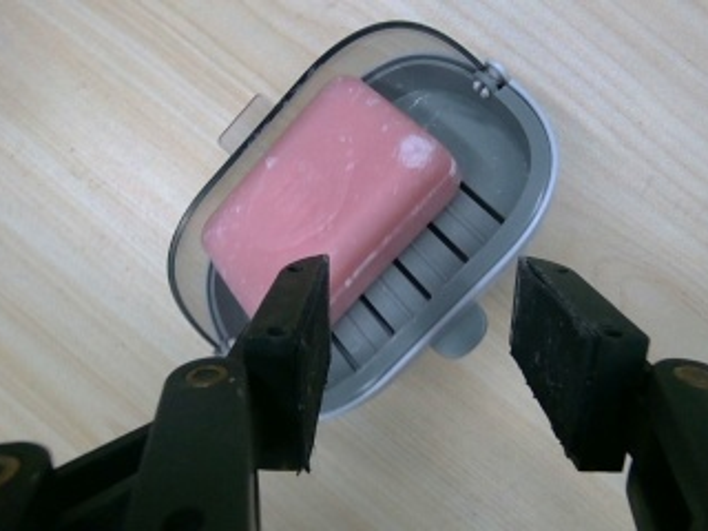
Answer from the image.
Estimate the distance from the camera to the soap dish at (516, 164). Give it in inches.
6.5 inches.
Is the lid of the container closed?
No, the lid is open.
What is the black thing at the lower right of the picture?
It is one of the gripper's jaws.
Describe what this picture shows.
A pink bar of soap rests in an open grey soap dish with a clear lid on a light wooden surface, with the black jaws of a gripper in the foreground.
